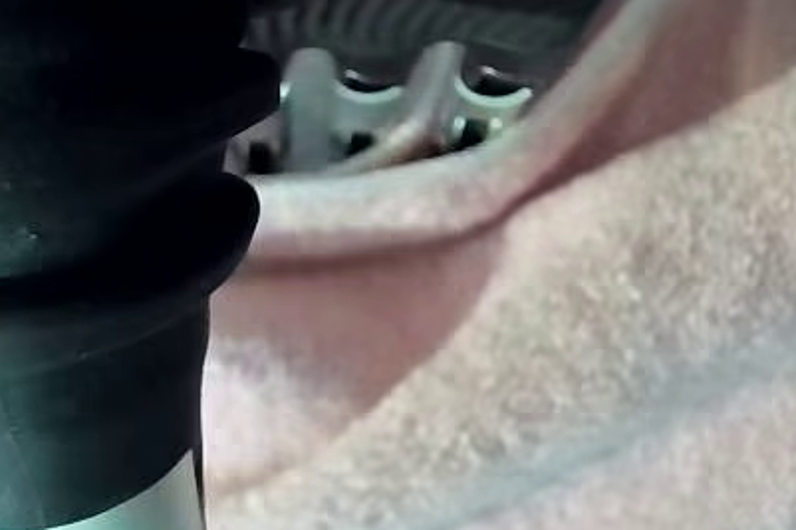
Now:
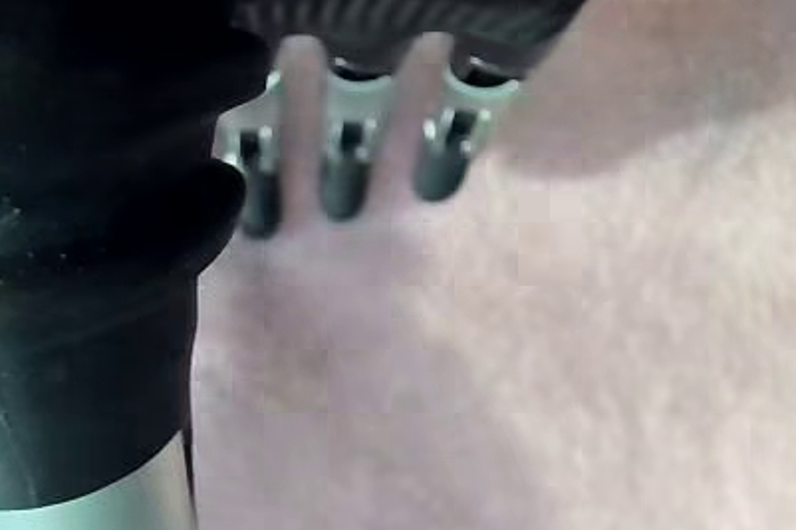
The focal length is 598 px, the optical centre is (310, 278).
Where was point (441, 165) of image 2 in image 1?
moved
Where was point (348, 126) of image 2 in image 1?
moved
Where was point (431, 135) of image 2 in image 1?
moved
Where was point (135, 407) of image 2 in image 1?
on the gripper
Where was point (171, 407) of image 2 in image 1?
on the gripper
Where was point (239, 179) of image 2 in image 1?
on the gripper
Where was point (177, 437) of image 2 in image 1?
on the gripper
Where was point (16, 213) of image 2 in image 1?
on the gripper
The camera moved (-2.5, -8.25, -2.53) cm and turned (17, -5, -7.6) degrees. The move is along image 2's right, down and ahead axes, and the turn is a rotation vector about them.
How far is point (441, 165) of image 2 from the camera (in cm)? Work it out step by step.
Match in image 1: it moved, so can't triangulate
Depth ≈ 17.4 cm
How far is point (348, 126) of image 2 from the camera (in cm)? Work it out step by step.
Match in image 1: it moved, so can't triangulate
Depth ≈ 16.6 cm
